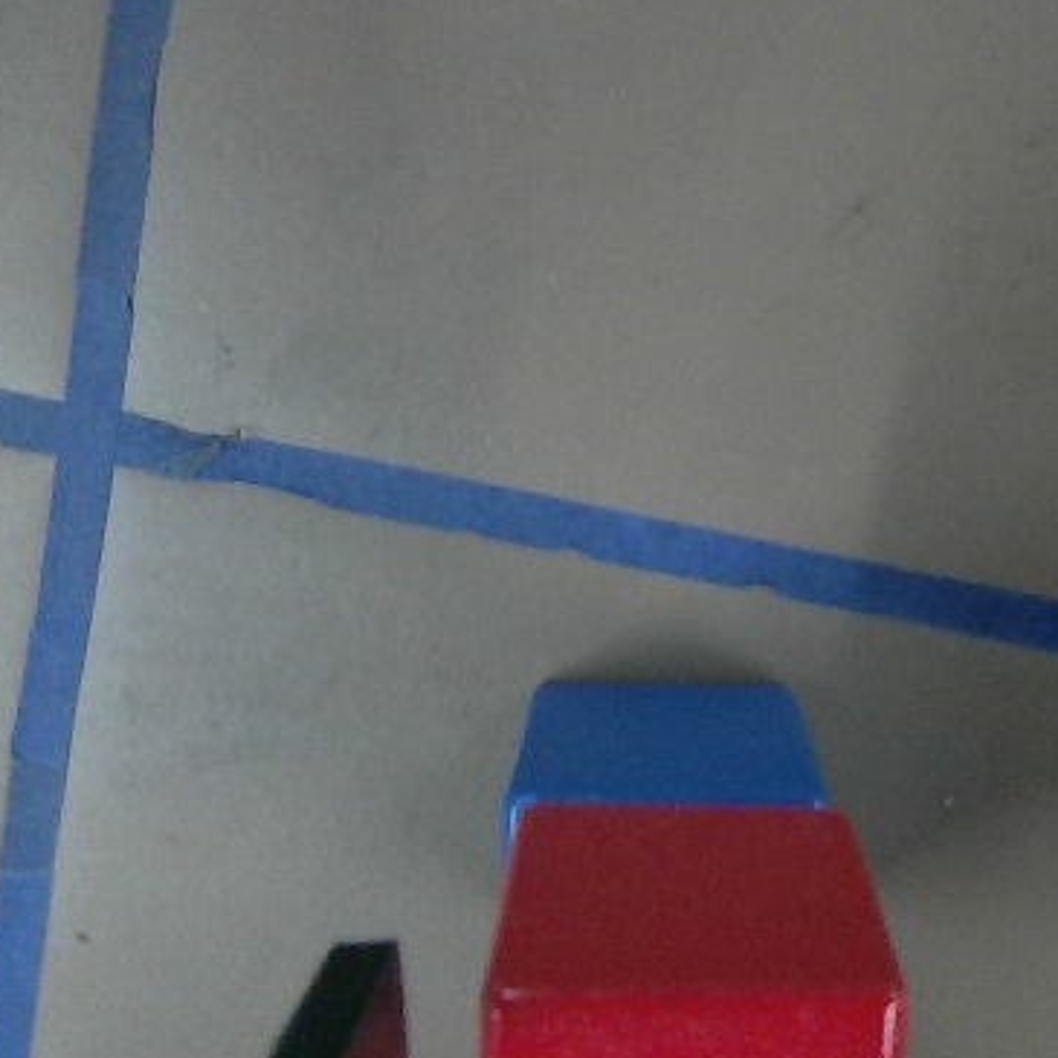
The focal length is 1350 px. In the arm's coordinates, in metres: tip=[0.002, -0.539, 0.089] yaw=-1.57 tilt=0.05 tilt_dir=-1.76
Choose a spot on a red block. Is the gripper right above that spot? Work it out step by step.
Red block: at (694, 989)
Spot straight below the gripper: (803, 960)
Offset right in the picture ≈ -0.013 m
Offset up in the picture ≈ -0.001 m
Picture right, in the arm's axes = (cos(yaw), sin(yaw)) = (cos(-1.57), sin(-1.57)) = (0.001, -1.000)
Picture up, in the arm's axes = (-sin(yaw), cos(yaw)) = (1.000, 0.001)
Move = offset right × picture right + offset up × picture up = -0.013 × (0.001, -1.000) + (-0.001) × (1.000, 0.001) = (-0.001, 0.013) m
Goal = tip + move = (0.002, -0.539) + (-0.001, 0.013) = (0.001, -0.526) m
Distance to move = √((-0.001)² + 0.013²) = 0.013 m
Lined up (within 0.02 m)? 0.013 < 0.02, so yes
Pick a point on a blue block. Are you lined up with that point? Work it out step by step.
Blue block: at (604, 743)
Spot straight below the gripper: (803, 960)
Offset right in the picture ≈ -0.025 m
Offset up in the picture ≈ 0.008 m
Picture right, in the arm's axes = (cos(yaw), sin(yaw)) = (cos(-1.57), sin(-1.57)) = (0.001, -1.000)
Picture up, in the arm's axes = (-sin(yaw), cos(yaw)) = (1.000, 0.001)
Move = offset right × picture right + offset up × picture up = -0.025 × (0.001, -1.000) + 0.008 × (1.000, 0.001) = (0.008, 0.025) m
Goal = tip + move = (0.002, -0.539) + (0.008, 0.025) = (0.010, -0.514) m
Distance to move = √(0.008² + 0.025²) = 0.026 m
Lined up (within 0.02 m)? 0.026 ≥ 0.02, so no
